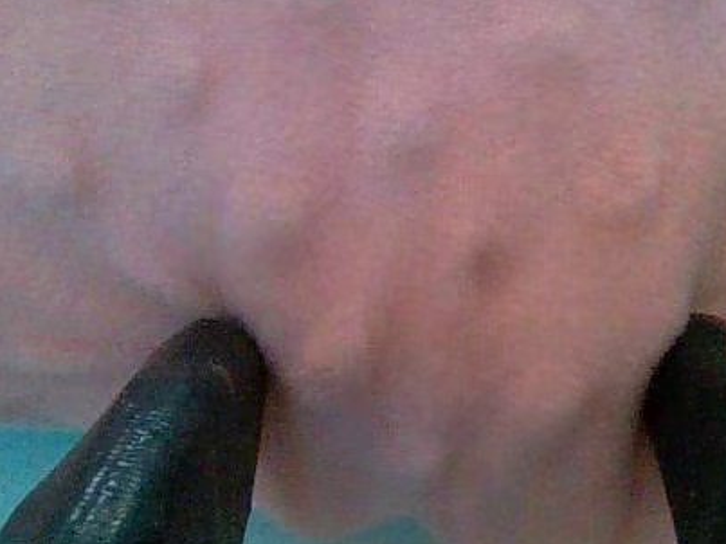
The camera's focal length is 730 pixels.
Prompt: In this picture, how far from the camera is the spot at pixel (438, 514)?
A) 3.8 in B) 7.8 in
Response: A) 3.8 in

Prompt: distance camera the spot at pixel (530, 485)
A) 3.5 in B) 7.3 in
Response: A) 3.5 in

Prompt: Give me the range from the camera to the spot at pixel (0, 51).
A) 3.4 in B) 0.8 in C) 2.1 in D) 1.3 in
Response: A) 3.4 in

